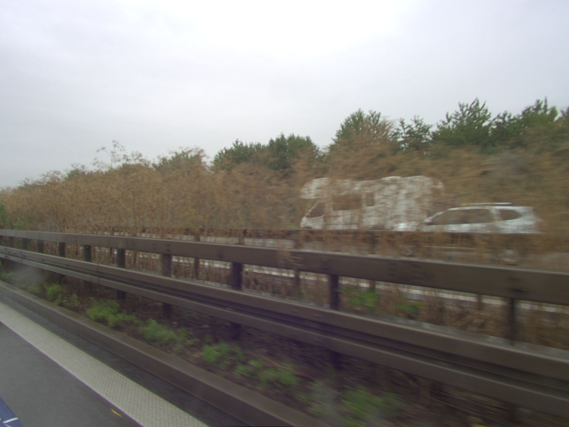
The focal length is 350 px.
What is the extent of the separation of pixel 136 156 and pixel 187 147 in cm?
113

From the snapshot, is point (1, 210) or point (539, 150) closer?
point (539, 150)

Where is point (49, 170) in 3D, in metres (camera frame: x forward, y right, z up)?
(9.14, -6.29, 1.13)

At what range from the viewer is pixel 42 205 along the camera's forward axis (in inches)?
400

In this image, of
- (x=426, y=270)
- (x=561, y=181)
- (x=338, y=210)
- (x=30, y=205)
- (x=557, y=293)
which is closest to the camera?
(x=557, y=293)

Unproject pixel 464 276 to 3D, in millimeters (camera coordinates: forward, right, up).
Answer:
(2432, 1187, -406)

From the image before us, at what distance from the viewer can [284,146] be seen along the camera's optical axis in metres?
40.2

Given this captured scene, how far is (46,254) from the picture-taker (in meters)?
10.8

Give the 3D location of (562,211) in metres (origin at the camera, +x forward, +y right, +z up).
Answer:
(2.88, 2.14, 0.01)

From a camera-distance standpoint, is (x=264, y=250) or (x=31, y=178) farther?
(x=31, y=178)

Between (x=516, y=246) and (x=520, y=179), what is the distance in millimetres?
605

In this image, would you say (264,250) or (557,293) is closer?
(557,293)

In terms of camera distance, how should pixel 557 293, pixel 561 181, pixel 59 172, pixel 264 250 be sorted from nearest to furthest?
pixel 557 293 < pixel 561 181 < pixel 264 250 < pixel 59 172

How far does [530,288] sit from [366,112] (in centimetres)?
190

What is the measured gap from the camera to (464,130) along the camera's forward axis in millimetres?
30246

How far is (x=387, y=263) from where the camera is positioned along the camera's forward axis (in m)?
2.69

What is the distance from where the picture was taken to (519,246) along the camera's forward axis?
262 centimetres

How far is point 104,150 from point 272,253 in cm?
530

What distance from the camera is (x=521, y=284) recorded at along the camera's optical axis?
221cm

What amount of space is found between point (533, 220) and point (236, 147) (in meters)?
43.5

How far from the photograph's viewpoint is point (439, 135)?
3244 cm

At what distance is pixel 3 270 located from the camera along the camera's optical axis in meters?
8.64

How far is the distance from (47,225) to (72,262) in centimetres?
151
